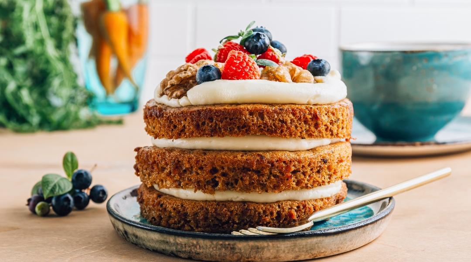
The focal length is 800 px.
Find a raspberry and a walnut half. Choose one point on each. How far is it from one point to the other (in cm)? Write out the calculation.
Raspberry: pixel (240, 67), depth: about 43.5 cm
Walnut half: pixel (183, 78), depth: about 45.3 cm
Gap in the image plane: about 3.2 cm
Depth gap = 45.3 - 43.5 = 1.8 cm
Total distance = sqrt(gap in the image plane^2 + depth gap^2) = sqrt(3.2^2 + 1.8^2) = 3.7 cm
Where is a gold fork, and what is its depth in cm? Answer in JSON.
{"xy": [354, 203], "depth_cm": 44.6}
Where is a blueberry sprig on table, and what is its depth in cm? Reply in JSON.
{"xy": [65, 190], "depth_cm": 50.2}
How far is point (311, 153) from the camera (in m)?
0.44
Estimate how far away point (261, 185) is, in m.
0.43
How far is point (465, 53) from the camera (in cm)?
66.9
